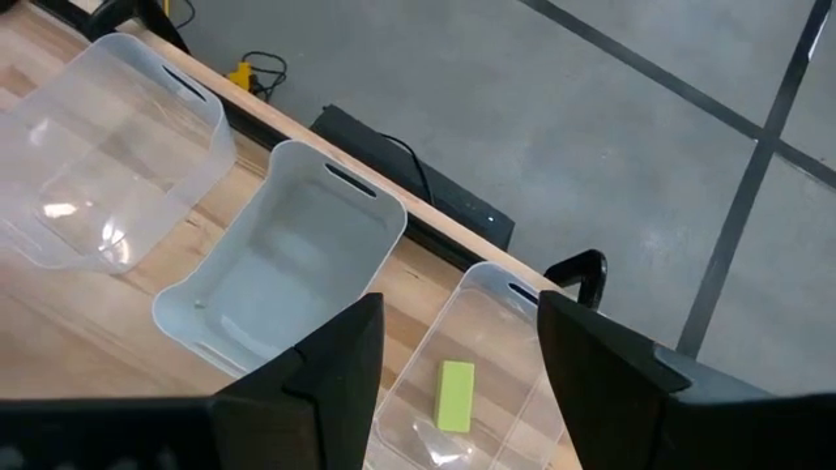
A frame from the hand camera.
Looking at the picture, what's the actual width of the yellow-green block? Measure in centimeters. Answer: The yellow-green block: about 3.3 centimetres.
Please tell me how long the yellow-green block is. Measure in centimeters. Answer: Maybe 6.0 centimetres.
